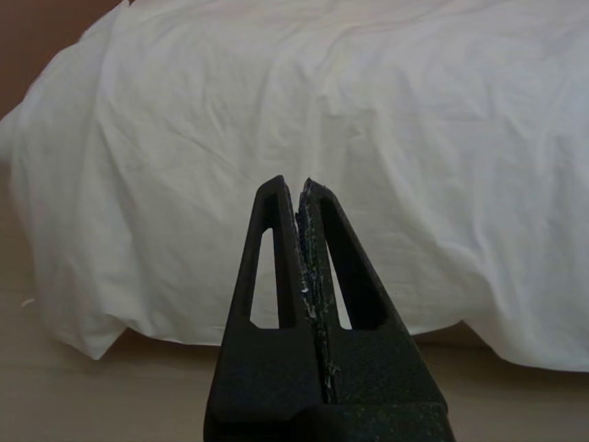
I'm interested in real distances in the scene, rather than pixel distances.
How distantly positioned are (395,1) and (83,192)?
64.8 centimetres

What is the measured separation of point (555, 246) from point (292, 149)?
0.363 meters

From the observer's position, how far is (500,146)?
1.884ft

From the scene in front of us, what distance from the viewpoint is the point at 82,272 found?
638 mm

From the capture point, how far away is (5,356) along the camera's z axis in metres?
0.871

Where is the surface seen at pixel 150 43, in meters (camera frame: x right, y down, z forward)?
(-0.207, -0.254, 0.621)

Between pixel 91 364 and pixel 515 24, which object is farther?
pixel 91 364

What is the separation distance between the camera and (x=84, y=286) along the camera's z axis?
0.644 m

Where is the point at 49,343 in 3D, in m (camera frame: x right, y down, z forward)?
(-0.511, 0.256, 0.901)

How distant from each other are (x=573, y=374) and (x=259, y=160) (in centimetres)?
77.1

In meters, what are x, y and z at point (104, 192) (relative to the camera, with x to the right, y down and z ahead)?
(-0.271, -0.041, 0.617)

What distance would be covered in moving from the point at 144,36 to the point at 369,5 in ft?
1.326

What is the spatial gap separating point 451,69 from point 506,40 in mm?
117

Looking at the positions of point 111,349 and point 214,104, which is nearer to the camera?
point 214,104

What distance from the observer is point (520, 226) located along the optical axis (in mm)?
588

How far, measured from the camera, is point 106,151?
1.967ft

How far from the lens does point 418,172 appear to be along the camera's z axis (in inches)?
22.83

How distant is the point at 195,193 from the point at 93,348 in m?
0.335

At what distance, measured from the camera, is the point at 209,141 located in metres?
0.593

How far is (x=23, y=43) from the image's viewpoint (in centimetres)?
158.1
